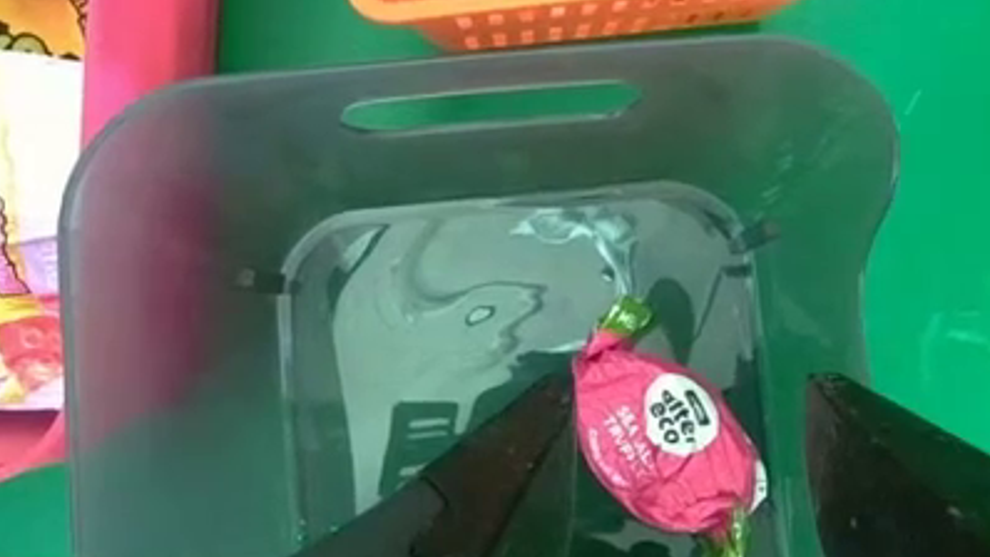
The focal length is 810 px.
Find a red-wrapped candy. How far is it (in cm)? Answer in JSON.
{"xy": [667, 446], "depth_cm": 18.7}
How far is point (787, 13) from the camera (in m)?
0.22
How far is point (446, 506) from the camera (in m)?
0.07
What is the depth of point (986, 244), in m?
0.22
